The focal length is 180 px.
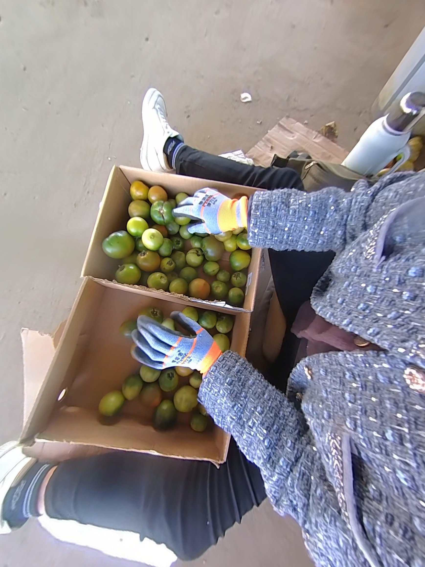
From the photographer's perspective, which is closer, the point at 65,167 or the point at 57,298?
the point at 57,298

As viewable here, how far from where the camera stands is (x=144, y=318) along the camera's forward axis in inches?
11.70

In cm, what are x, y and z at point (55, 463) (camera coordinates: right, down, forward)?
(-33.5, 38.5, 38.6)

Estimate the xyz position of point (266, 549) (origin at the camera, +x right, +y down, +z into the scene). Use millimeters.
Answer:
(128, 632, 429)

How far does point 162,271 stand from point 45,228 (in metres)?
0.511

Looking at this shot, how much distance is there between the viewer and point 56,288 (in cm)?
57.9

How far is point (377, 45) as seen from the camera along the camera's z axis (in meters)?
0.786

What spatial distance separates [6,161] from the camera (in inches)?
27.17

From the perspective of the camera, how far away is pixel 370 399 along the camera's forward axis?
0.539 feet

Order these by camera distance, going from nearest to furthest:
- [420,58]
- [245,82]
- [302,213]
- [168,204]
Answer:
[302,213] → [168,204] → [420,58] → [245,82]

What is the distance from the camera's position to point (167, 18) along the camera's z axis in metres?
0.887

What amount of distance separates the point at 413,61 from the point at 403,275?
0.855m

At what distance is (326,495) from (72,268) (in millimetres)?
757

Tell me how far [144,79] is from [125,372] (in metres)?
1.149

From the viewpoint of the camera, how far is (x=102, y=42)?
2.683 ft

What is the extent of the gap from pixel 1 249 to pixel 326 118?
1266 millimetres

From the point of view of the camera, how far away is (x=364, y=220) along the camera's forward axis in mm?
265

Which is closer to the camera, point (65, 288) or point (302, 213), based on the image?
point (302, 213)

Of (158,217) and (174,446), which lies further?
(158,217)

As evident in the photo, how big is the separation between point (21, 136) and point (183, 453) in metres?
1.219

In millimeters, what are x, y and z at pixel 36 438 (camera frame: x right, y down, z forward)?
(-271, 238, 277)

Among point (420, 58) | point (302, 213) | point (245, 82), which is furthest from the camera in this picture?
point (245, 82)

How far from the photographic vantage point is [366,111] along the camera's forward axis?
0.696 metres
